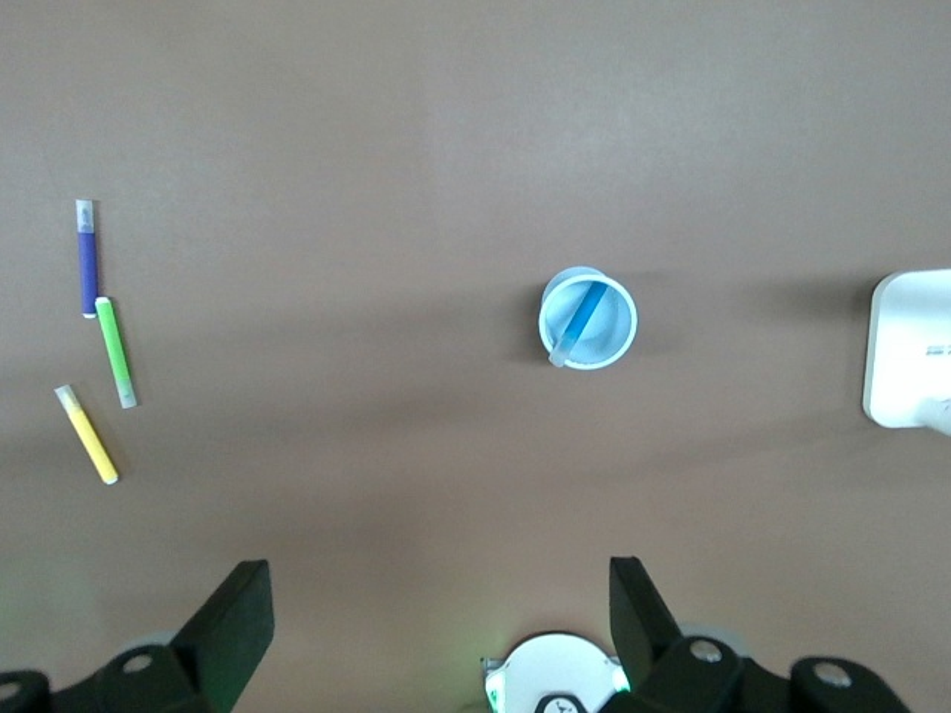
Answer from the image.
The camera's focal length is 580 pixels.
The blue marker @ 559,355 — how much sideways and how much up or down to line up? Answer in a sentence.
Go 8.9 centimeters right and 1.9 centimeters up.
depth from camera for the blue marker @ 559,355
Tell me briefly.
Depth: 53.6 centimeters.
